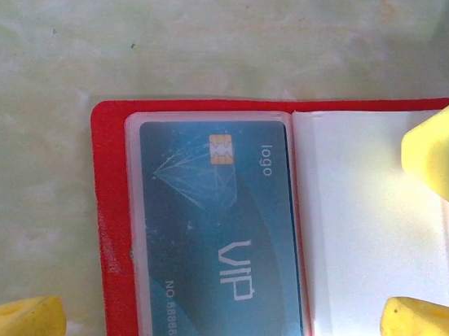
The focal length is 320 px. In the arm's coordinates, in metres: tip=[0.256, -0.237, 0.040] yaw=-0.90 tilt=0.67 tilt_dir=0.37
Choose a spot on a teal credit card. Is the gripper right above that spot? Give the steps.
Teal credit card: at (219, 214)
Spot straight below the gripper: (211, 284)
Error right in the picture ≈ 0.003 m
Error up in the picture ≈ 0.025 m
Picture right, in the arm's axes = (cos(yaw), sin(yaw)) = (cos(-0.90), sin(-0.90)) = (0.622, -0.783)
Picture up, in the arm's axes = (-sin(yaw), cos(yaw)) = (0.783, 0.622)
Move = error right * picture right + error up * picture up = 0.003 * (0.622, -0.783) + 0.025 * (0.783, 0.622) = (0.021, 0.013) m
Goal = tip + move = (0.256, -0.237) + (0.021, 0.013) = (0.277, -0.224) m
Length of the move = sqrt(0.021^2 + 0.013^2) = 0.025 m
Lined up (within 0.02 m)? 0.025 >= 0.02, so no
